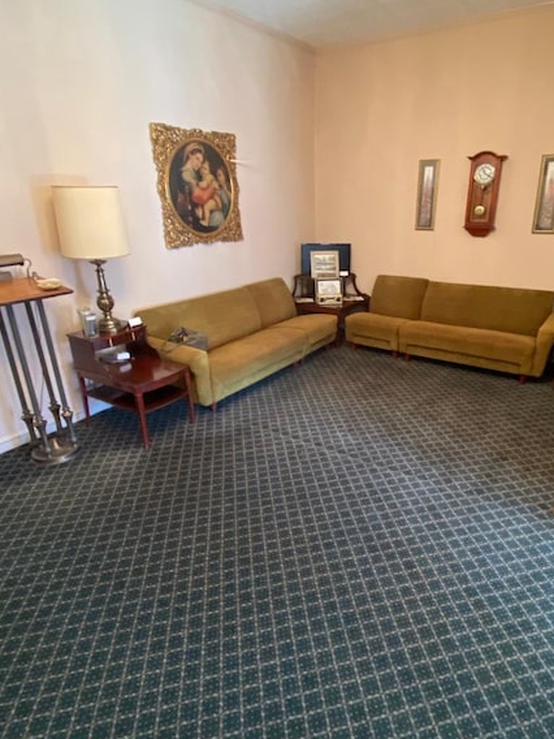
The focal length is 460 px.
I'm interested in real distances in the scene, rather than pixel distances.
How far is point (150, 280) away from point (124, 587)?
244 cm

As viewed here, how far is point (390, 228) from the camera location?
492 cm

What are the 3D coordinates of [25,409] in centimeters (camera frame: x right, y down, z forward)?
(-156, 25, 308)

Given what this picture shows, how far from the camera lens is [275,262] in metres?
5.00

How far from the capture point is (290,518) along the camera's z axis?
2.40 m

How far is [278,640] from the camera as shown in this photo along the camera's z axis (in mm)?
1752

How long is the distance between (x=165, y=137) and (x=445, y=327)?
2872mm

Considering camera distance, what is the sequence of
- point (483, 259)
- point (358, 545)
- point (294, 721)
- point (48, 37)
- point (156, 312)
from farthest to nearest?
point (483, 259), point (156, 312), point (48, 37), point (358, 545), point (294, 721)

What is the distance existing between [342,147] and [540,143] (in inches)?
79.9

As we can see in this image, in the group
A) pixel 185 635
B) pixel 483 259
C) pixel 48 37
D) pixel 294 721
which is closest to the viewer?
pixel 294 721

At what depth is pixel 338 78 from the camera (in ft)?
15.9

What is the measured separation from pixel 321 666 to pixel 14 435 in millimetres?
2525

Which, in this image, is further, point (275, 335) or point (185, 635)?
point (275, 335)

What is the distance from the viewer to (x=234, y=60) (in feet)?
13.3

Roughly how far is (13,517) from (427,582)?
2.12 metres

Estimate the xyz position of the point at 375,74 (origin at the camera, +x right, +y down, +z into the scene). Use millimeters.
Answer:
(1015, -2969, 4581)

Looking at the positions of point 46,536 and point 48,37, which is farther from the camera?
point 48,37

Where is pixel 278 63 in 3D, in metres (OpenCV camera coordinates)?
(0.05, -2.96, 4.50)

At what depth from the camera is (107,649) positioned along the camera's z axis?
5.85ft

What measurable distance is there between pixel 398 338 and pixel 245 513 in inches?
105

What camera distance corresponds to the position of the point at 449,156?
435 centimetres

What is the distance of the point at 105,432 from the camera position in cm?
339

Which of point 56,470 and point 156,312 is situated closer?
point 56,470
